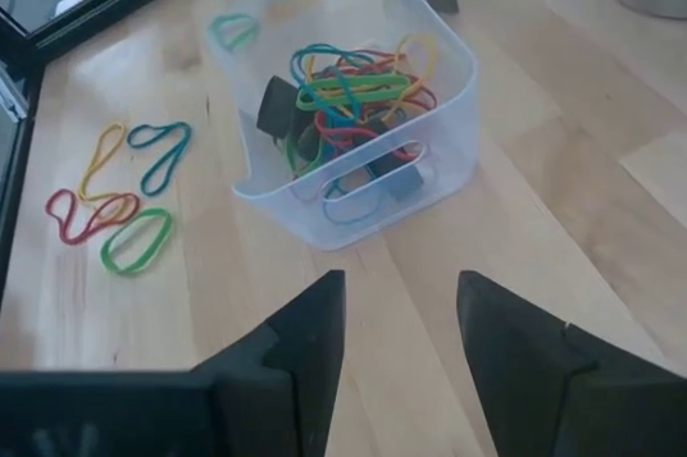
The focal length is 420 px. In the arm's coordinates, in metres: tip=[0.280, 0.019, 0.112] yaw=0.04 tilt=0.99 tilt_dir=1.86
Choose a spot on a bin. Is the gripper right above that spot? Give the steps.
Bin: at (360, 128)
Going straight down, the gripper lands at: (468, 393)
Error right in the image ~ -0.042 m
Error up in the image ~ 0.160 m
Image right, in the arm's axes = (cos(yaw), sin(yaw)) = (cos(0.04), sin(0.04)) = (0.999, 0.040)
Image up, in the arm's axes = (-sin(yaw), cos(yaw)) = (-0.040, 0.999)
Move = error right * image right + error up * image up = -0.042 * (0.999, 0.040) + 0.160 * (-0.040, 0.999) = (-0.048, 0.158) m
Target = tip + move = (0.280, 0.019) + (-0.048, 0.158) = (0.232, 0.177) m
Length of the move = sqrt((-0.048)**2 + 0.158**2) = 0.165 m
Lined up (within 0.02 m)? 0.165 >= 0.02, so no
